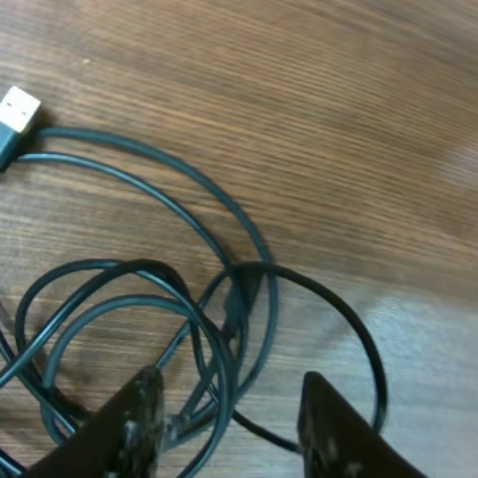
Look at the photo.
- From the camera's perspective, does the USB-A plug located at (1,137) sit right or left of the hand?
A. right B. left
- B. left
- Should the gripper be moved down or up in the picture so that it moves toward the USB-A plug?
A. up B. down
- A. up
- If the gripper were moved 58 mm forward, would its fingertips pass beyond the USB-A plug?
A. Yes B. No
- B. No
